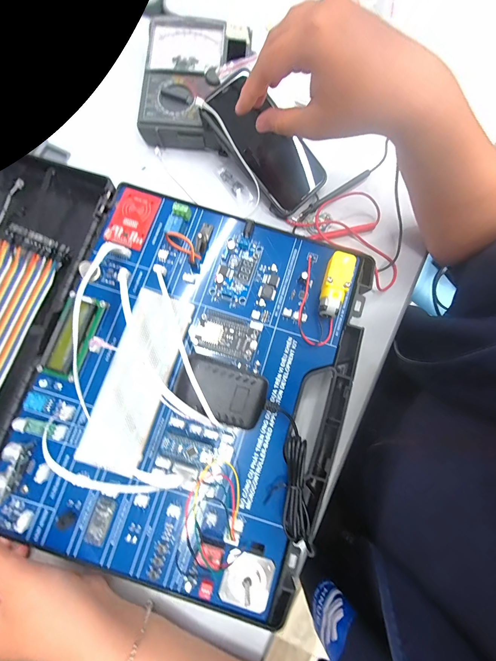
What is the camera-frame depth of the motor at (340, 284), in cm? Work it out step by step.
Opposite edges: (345, 251), (326, 316)
Real size across the line of sight: about 6.7 cm
Apparent size = sqrt((345 - 326)^2 + (316 - 251)^2) = 68 px
Focal length: about 270 px
Depth = focal length * real size / apparent size = 270 * 6.7 / 68 = 26.6 cm
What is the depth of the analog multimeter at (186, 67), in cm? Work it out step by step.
Opposite edges: (186, 16), (176, 149)
Real size across the line of sight: about 16.5 cm
Apparent size = sqrt((186 - 176)^2 + (149 - 16)^2) = 133 px
Depth = focal length * real size / apparent size = 270 * 16.5 / 133 = 33.5 cm
